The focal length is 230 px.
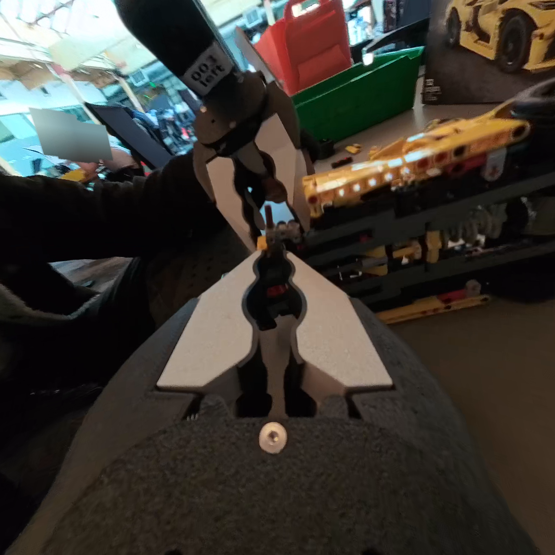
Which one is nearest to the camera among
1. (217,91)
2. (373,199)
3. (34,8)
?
(373,199)

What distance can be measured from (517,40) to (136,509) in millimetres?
624

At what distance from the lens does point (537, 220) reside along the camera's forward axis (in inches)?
5.21

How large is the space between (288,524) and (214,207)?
373 millimetres

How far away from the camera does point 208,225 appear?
39.9 cm

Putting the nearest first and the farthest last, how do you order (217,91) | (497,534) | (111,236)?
(497,534)
(217,91)
(111,236)

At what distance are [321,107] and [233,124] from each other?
0.405 meters

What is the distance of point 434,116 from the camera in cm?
46.1

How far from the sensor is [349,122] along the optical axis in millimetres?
526

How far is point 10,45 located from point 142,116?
2.972 meters

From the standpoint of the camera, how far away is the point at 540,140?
11.0 centimetres

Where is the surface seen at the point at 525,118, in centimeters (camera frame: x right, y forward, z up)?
(11.8, 11.1, 7.5)

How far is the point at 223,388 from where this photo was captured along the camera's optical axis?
0.216 feet

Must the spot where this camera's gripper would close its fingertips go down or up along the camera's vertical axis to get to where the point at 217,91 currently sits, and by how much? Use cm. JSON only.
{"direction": "up", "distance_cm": 14.8}

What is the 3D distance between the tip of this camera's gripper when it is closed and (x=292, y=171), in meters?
0.064

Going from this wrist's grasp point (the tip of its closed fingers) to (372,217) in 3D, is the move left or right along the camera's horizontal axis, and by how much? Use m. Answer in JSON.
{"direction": "right", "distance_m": 0.053}

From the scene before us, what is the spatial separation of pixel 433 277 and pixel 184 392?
0.161 m

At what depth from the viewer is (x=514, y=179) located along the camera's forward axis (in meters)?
0.118

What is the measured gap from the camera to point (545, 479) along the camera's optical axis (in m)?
0.110

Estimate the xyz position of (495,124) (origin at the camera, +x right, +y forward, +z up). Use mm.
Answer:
(106, 113, 74)

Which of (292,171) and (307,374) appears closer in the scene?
(307,374)

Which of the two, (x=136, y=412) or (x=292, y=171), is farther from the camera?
(x=292, y=171)

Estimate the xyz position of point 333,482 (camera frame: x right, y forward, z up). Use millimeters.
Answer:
(10, 43, -38)

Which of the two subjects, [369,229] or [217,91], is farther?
[217,91]

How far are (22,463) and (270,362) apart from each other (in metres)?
0.357

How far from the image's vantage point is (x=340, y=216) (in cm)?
13.5

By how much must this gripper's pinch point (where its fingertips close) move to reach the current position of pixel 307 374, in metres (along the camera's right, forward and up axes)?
(0.010, -0.083, -0.044)
